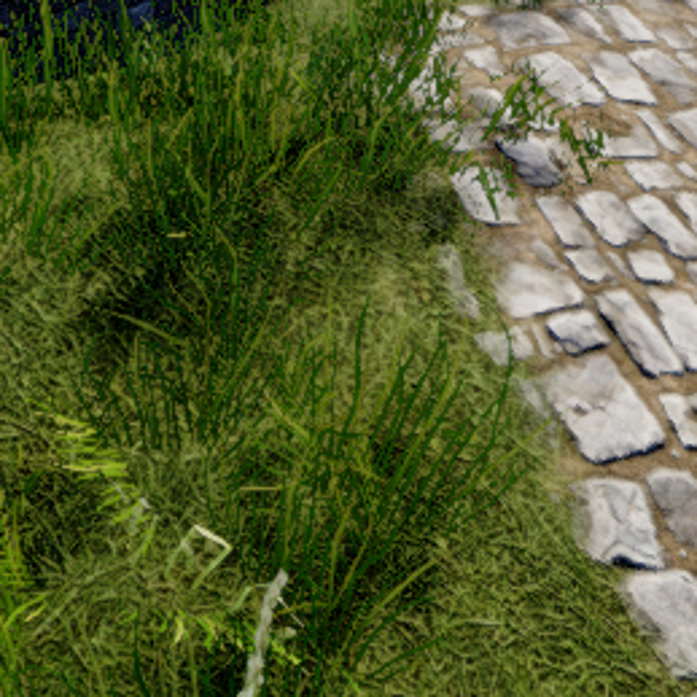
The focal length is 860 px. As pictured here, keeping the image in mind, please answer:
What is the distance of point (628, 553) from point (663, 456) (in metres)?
0.39

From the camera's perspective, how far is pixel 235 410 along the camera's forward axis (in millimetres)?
2360

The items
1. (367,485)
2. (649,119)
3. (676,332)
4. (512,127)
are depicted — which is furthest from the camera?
(649,119)

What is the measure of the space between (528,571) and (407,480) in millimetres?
441

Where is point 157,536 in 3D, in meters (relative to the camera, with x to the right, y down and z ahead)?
(-0.50, 0.46, 2.32)

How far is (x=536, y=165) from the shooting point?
144 inches

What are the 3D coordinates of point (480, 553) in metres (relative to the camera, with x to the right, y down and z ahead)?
(0.35, 0.53, 2.58)

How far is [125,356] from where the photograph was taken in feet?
8.72

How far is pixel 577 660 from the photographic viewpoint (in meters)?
2.50

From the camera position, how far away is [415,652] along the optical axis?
2370 mm

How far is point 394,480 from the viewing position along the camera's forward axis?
96.3 inches

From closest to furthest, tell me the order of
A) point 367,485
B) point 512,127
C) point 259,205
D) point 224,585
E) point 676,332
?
point 224,585, point 367,485, point 259,205, point 676,332, point 512,127

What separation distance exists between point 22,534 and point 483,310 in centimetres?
165

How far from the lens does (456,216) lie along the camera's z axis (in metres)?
3.33

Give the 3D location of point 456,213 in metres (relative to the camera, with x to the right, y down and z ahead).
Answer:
(0.41, -0.54, 3.34)

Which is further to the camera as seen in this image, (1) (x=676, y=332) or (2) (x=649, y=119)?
(2) (x=649, y=119)

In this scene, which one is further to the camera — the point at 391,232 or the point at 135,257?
the point at 391,232

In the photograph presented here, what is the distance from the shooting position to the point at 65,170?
3032mm

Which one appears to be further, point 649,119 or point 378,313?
point 649,119

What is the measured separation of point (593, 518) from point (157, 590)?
4.25ft

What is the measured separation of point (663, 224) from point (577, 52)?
1202mm

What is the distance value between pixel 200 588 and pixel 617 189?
243cm

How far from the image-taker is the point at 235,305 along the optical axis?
8.56ft
